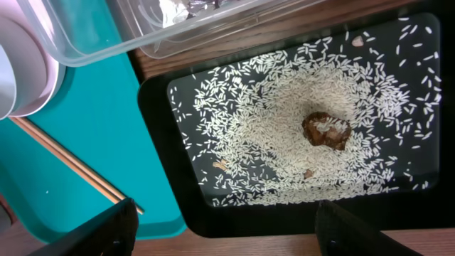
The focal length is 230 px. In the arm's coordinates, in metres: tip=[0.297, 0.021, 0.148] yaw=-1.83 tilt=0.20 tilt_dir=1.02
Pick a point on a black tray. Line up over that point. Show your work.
Black tray: pixel (397, 210)
Spot straight below the gripper: (255, 108)
Offset right in the image ≈ 0.147 m
Offset up in the image ≈ -0.093 m
Image right, in the arm's axes = (cos(yaw), sin(yaw)) = (cos(-1.83), sin(-1.83)) = (-0.256, -0.967)
Image up, in the arm's axes = (-sin(yaw), cos(yaw)) = (0.967, -0.256)
Move = offset right * image right + offset up * image up = 0.147 * (-0.256, -0.967) + (-0.093) * (0.967, -0.256) = (-0.128, -0.118) m
New position = tip + move = (0.297, 0.021) + (-0.128, -0.118) = (0.169, -0.097) m
Distance to move = sqrt((-0.128)^2 + (-0.118)^2) = 0.174 m
Lined up already (within 0.02 m)? 0.174 >= 0.02, so no
